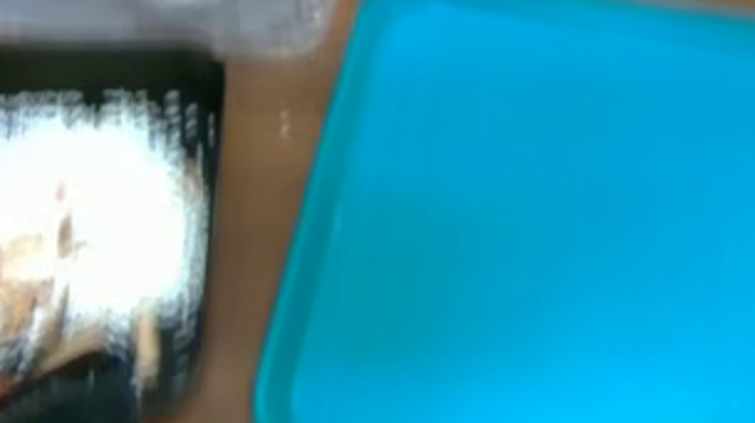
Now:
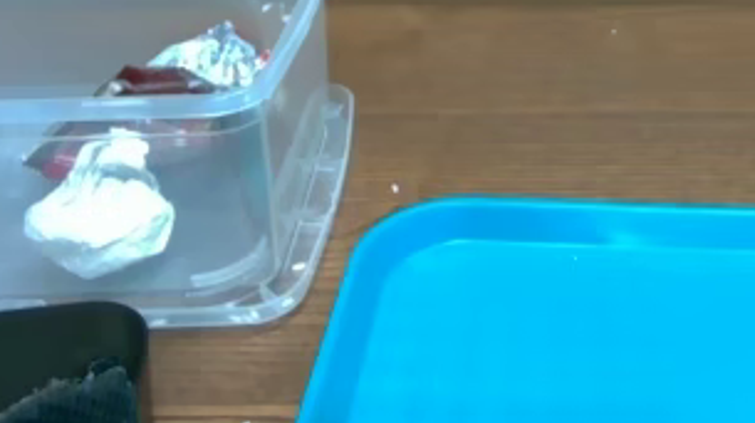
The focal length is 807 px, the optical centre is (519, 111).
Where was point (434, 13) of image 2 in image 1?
out of view
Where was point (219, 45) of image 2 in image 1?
out of view
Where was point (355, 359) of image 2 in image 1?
[361, 90]
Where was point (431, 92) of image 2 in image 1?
out of view
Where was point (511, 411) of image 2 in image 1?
[465, 137]
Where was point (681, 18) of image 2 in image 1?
out of view
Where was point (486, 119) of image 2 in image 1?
out of view
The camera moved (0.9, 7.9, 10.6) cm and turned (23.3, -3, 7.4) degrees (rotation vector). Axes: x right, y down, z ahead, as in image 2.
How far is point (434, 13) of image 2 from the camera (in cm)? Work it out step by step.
Same point in image 1: out of view, so can't triangulate
Estimated depth: about 59.4 cm
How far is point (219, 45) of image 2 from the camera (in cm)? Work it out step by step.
Same point in image 1: out of view, so can't triangulate
Estimated depth: about 40.2 cm
